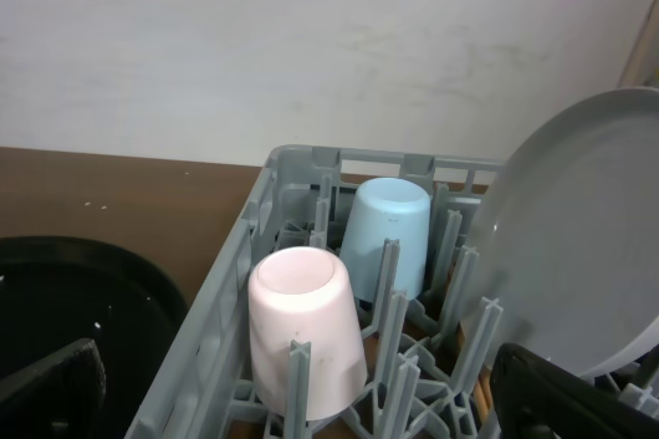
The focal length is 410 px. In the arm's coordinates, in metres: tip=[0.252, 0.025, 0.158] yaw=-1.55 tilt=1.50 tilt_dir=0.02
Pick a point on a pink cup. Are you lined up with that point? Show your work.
Pink cup: pixel (305, 327)
Spot straight below the gripper: below the picture
Gap right in the picture ~ 0.009 m
Gap up in the picture ~ 0.092 m
Picture right, in the arm's axes = (cos(yaw), sin(yaw)) = (cos(-1.55), sin(-1.55)) = (0.021, -1.000)
Picture up, in the arm's axes = (-sin(yaw), cos(yaw)) = (1.000, 0.021)
Move = gap right * picture right + gap up * picture up = 0.009 * (0.021, -1.000) + 0.092 * (1.000, 0.021) = (0.092, -0.007) m
New position = tip + move = (0.252, 0.025) + (0.092, -0.007) = (0.344, 0.018) m
Length of the move = sqrt(0.092**2 + (-0.007)**2) = 0.092 m
Lined up (within 0.02 m)? 0.092 >= 0.02, so no
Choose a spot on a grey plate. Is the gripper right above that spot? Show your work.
Grey plate: pixel (592, 240)
Spot straight below the gripper: below the picture
Gap right in the picture ~ 0.183 m
Gap up in the picture ~ 0.140 m
Picture right, in the arm's axes = (cos(yaw), sin(yaw)) = (cos(-1.55), sin(-1.55)) = (0.021, -1.000)
Picture up, in the arm's axes = (-sin(yaw), cos(yaw)) = (1.000, 0.021)
Move = gap right * picture right + gap up * picture up = 0.183 * (0.021, -1.000) + 0.140 * (1.000, 0.021) = (0.144, -0.180) m
New position = tip + move = (0.252, 0.025) + (0.144, -0.180) = (0.396, -0.155) m
Length of the move = sqrt(0.144**2 + (-0.180)**2) = 0.231 m
Lined up (within 0.02 m)? 0.231 >= 0.02, so no
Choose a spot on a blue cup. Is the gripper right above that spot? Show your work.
Blue cup: pixel (389, 210)
Spot straight below the gripper: below the picture
Gap right in the picture ~ 0.074 m
Gap up in the picture ~ 0.203 m
Picture right, in the arm's axes = (cos(yaw), sin(yaw)) = (cos(-1.55), sin(-1.55)) = (0.021, -1.000)
Picture up, in the arm's axes = (-sin(yaw), cos(yaw)) = (1.000, 0.021)
Move = gap right * picture right + gap up * picture up = 0.074 * (0.021, -1.000) + 0.203 * (1.000, 0.021) = (0.205, -0.070) m
New position = tip + move = (0.252, 0.025) + (0.205, -0.070) = (0.457, -0.045) m
Length of the move = sqrt(0.205**2 + (-0.070)**2) = 0.217 m
Lined up (within 0.02 m)? 0.217 >= 0.02, so no
